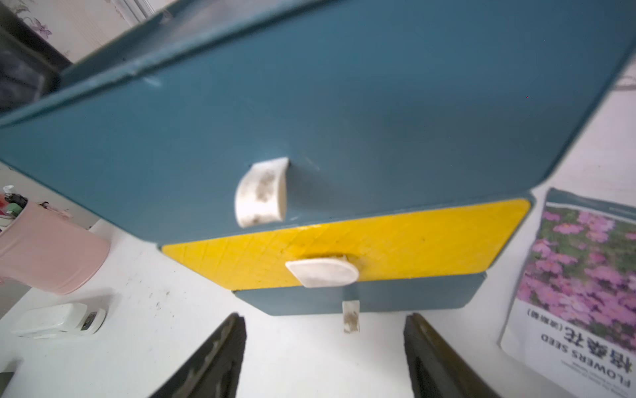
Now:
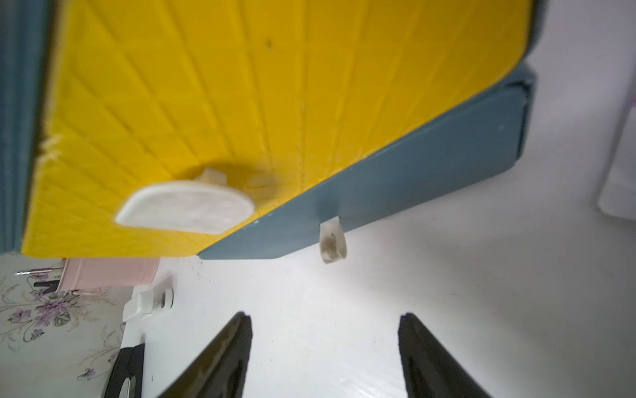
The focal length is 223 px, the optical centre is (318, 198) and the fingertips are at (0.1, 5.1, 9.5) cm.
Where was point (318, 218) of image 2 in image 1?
[342, 297]
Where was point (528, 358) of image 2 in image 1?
out of view
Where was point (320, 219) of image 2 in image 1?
[343, 298]
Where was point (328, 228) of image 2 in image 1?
[351, 307]
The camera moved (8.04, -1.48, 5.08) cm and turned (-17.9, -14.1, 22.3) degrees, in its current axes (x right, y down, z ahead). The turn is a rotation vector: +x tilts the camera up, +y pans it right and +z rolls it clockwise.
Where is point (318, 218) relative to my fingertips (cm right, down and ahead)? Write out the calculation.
In image 1: (342, 297)
Lens distortion: small
Corrected for the turn = (342, 297) rotated by (17.9, 14.1, -22.3) degrees = (418, 200)
Parallax in x = 418 - 318 = 100 px
Pixels from centre = 418 - 318 = 100 px
Depth = (focal length · move right - pixels from centre · move ahead) / parallax = (223 · 8.04 - 100 · 5.08) / 100 = (1792.92 - 508) / 100 = 1284.92 / 100 = 12.8 cm
Right of the camera = (x - centre x) · depth / focal length = (318 - 318) · 12.8 / 223 = 0.0 cm
Down from the camera = (y - centre y) · depth / focal length = (218 - 198) · 12.8 / 223 = 1.1 cm
From the fingertips = (right, down, depth) - fingertips = (0.0, 1.1, 12.8) - (0.1, 5.1, 9.5) = (-0.1, -4.0, 3.3) cm
Between the fingers? no
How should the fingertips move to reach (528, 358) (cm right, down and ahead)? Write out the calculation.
In image 1: out of view, so can't triangulate
Depth ≈ 9.7 cm
Right of the camera ≈ 9.1 cm
Down from the camera ≈ 6.5 cm
From the fingertips = (right, down, depth) - fingertips = (9.1, 6.5, 9.7) - (0.1, 5.1, 9.5) = (9.0, 1.4, 0.2) cm
Between the fingers? no
